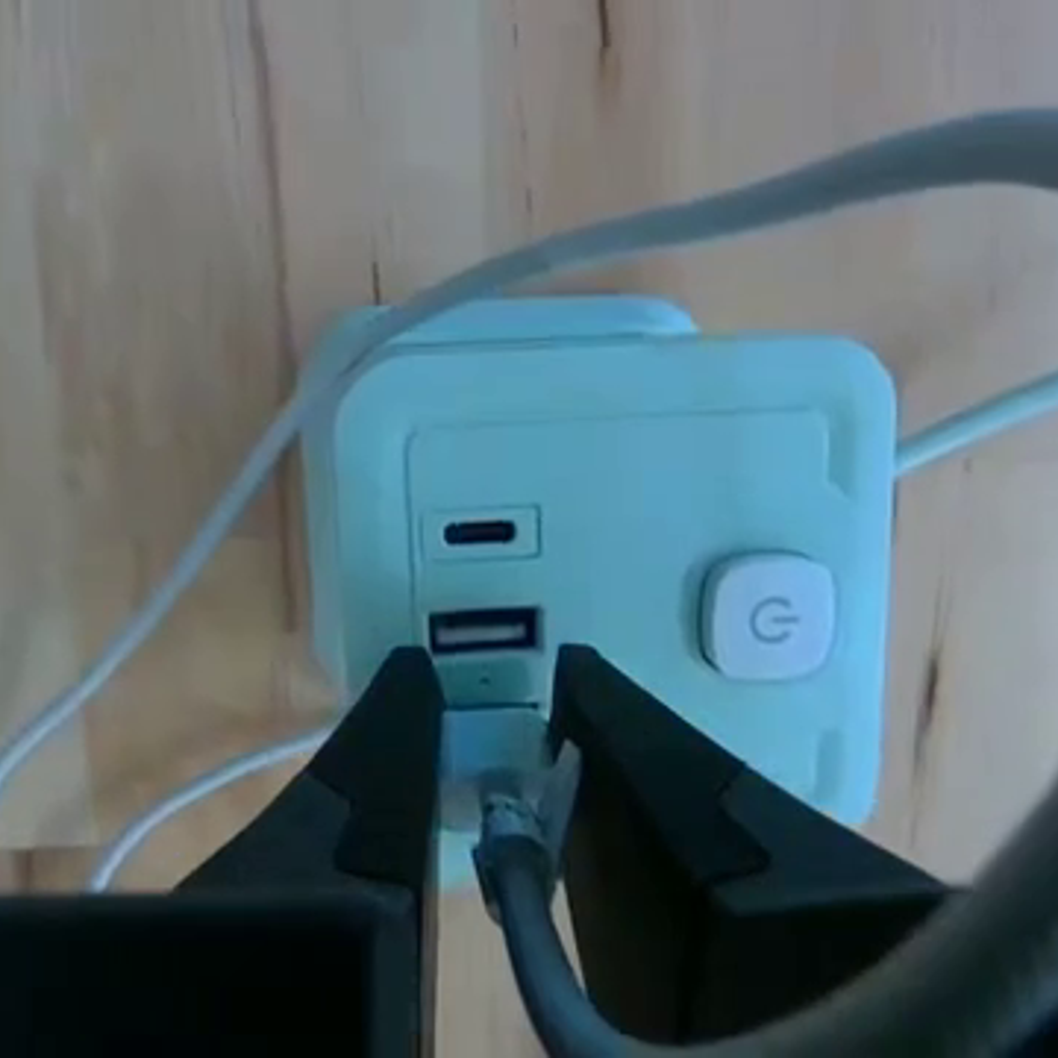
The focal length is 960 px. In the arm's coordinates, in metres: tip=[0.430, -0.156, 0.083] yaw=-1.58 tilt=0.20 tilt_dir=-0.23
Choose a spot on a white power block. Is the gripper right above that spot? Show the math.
White power block: pixel (601, 480)
Where the gripper would land: (501, 693)
Offset right in the image ≈ 0.012 m
Offset up in the image ≈ 0.024 m
Image right, in the arm's axes = (cos(yaw), sin(yaw)) = (cos(-1.58), sin(-1.58)) = (-0.009, -1.000)
Image up, in the arm's axes = (-sin(yaw), cos(yaw)) = (1.000, -0.009)
Move = offset right * image right + offset up * image up = 0.012 * (-0.009, -1.000) + 0.024 * (1.000, -0.009) = (0.024, -0.012) m
Target = tip + move = (0.430, -0.156) + (0.024, -0.012) = (0.454, -0.168) m
Length of the move = sqrt(0.024^2 + (-0.012)^2) = 0.027 m
Lined up (within 0.02 m)? 0.027 >= 0.02, so no
